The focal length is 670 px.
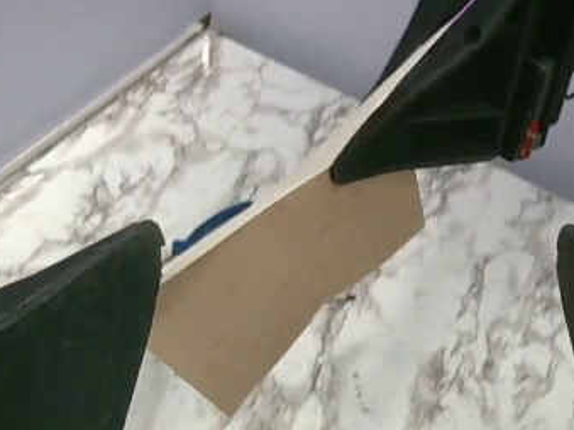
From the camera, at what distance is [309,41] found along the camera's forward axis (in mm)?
962

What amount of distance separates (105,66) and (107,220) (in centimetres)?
23.4

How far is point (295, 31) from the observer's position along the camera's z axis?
0.962 m

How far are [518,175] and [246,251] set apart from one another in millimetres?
714

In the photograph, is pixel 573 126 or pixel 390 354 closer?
pixel 390 354

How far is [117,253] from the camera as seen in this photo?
0.431 feet

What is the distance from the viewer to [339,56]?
94.9cm

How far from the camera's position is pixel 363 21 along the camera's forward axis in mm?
885

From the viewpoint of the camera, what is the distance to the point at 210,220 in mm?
750

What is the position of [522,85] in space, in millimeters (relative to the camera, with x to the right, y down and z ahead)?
(102, -56, 275)

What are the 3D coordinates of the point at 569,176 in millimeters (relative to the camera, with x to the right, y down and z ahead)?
(388, -51, 867)

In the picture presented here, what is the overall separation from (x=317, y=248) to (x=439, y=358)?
43.2 centimetres

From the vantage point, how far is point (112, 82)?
893mm

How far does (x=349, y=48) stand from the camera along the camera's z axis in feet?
3.043

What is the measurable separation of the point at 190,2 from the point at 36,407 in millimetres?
938

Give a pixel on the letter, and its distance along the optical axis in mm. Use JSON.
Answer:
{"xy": [290, 268], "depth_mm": 296}

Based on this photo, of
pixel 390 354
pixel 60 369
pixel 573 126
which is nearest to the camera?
pixel 60 369

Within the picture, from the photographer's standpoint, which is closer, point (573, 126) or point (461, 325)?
point (461, 325)
